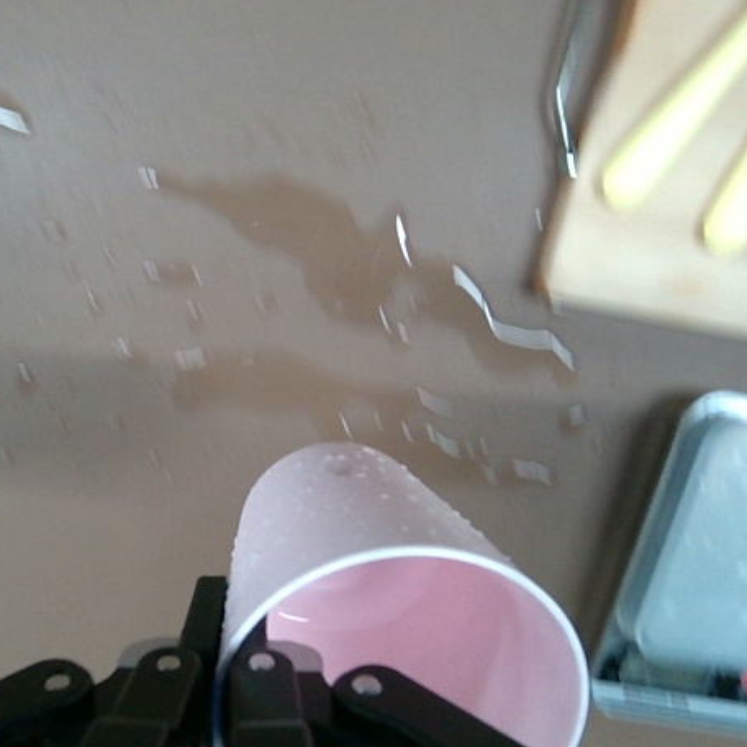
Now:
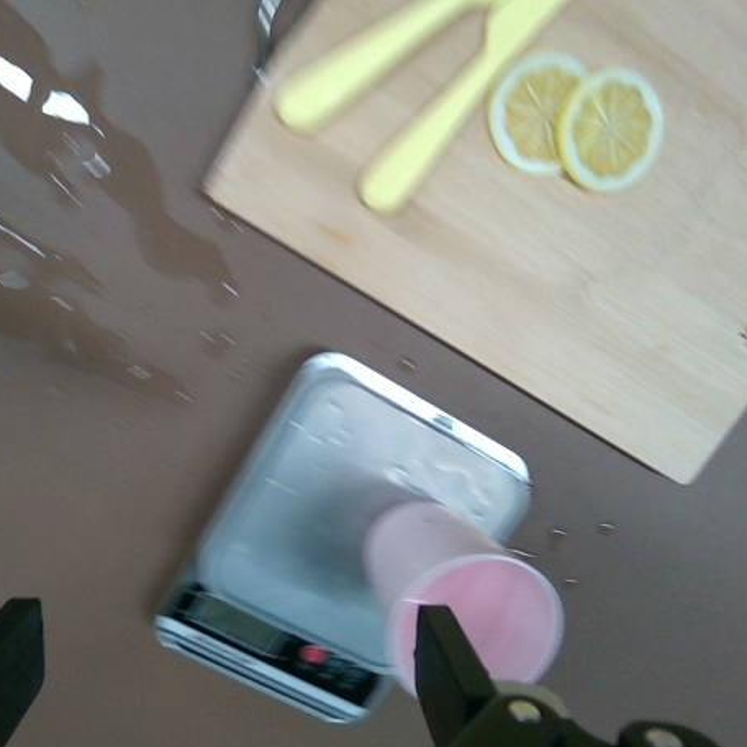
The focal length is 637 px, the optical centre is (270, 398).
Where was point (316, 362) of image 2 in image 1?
[697, 411]
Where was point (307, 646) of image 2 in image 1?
[738, 671]
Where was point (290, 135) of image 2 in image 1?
[618, 208]
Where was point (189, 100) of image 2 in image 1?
[494, 209]
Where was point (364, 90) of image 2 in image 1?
[686, 139]
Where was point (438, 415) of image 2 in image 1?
out of view
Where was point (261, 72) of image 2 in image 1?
[572, 158]
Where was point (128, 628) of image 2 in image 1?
hidden
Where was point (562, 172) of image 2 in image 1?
out of view
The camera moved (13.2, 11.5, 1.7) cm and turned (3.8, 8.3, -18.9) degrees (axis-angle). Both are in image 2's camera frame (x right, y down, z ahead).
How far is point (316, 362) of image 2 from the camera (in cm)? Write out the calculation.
Same point in image 1: (697, 411)
Lens distortion: small
With the camera's turn undone = (697, 411) rotated by (-3.8, -8.3, 18.9) degrees = (548, 564)
Parallax in x = 548 − 316 = 232 px
Pixels from centre = 548 − 270 = 278 px
Depth = (focal length × move right − pixels from centre × move ahead) ÷ parallax = (637 × 13.2 − 278 × 1.7) ÷ 232 = (8408.4 − 472.6) ÷ 232 = 7935.8 ÷ 232 = 34.2 cm
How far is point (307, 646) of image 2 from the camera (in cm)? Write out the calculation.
Same point in image 1: (738, 671)
Lens distortion: small
With the camera's turn undone = (738, 671) rotated by (-3.8, -8.3, 18.9) degrees = (513, 816)
Parallax in x = 513 − 307 = 206 px
Pixels from centre = 513 − 270 = 243 px
Depth = (focal length × move right − pixels from centre × move ahead) ÷ parallax = (637 × 13.2 − 243 × 1.7) ÷ 206 = (8408.4 − 413.1) ÷ 206 = 7995.3 ÷ 206 = 38.8 cm
